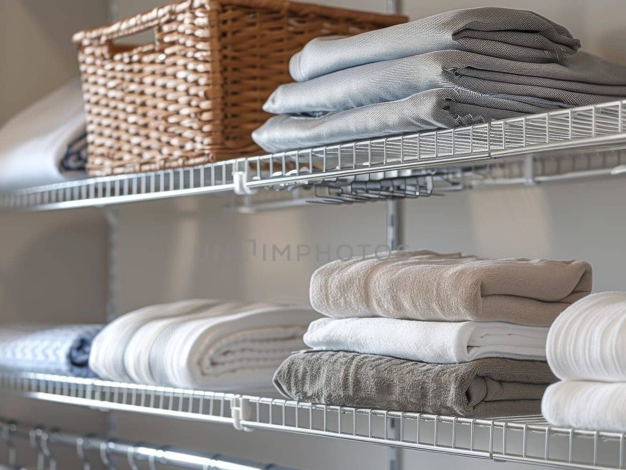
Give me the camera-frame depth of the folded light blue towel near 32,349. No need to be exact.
I'd estimate 210 cm.

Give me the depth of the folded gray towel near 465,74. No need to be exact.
I'd estimate 144 cm.

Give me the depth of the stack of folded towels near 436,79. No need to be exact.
I'd estimate 143 cm.

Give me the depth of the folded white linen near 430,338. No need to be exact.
I'd estimate 146 cm.

